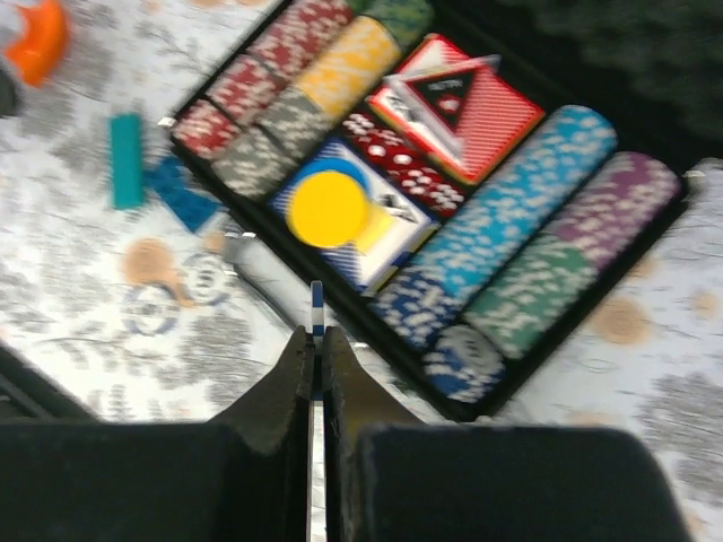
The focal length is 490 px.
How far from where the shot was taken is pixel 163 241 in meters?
0.364

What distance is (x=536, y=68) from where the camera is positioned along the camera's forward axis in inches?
12.33

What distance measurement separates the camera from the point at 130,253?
1.195 ft

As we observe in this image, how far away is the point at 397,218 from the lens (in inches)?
12.53

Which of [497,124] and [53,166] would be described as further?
[53,166]

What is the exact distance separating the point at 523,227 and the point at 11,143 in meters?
0.415

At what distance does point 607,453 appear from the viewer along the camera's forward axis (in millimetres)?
33

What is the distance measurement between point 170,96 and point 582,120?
0.992 feet

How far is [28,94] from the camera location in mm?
401

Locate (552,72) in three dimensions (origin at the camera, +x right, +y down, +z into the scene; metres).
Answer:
(0.117, -0.122, 0.311)

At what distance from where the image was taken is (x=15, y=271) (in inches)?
14.63

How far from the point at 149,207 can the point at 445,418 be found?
26.6 cm

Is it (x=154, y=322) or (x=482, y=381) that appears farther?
(x=154, y=322)

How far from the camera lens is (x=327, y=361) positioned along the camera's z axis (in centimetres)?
11.2

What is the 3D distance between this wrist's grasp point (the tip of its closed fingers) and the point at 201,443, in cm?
11.7

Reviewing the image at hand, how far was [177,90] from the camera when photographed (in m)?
0.386

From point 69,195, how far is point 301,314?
219 mm

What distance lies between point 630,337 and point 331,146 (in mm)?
228

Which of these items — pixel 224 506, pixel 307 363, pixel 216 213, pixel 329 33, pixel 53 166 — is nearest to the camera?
pixel 224 506

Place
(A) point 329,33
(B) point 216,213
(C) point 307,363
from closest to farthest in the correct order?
(C) point 307,363, (A) point 329,33, (B) point 216,213

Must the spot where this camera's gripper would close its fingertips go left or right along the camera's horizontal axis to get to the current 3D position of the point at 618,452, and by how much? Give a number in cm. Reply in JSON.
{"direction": "right", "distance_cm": 3.0}

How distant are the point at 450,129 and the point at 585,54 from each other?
0.294 ft

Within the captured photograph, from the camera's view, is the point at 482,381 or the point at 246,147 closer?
the point at 482,381

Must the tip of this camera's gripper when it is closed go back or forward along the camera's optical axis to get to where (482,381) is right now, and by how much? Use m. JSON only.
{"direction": "forward", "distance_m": 0.136}

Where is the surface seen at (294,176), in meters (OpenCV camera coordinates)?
(-0.047, -0.064, 0.331)

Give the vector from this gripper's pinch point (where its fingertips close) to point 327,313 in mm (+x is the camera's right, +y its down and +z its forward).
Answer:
(-11, 8, 177)

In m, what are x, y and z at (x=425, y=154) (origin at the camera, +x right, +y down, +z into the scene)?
(0.041, -0.077, 0.327)
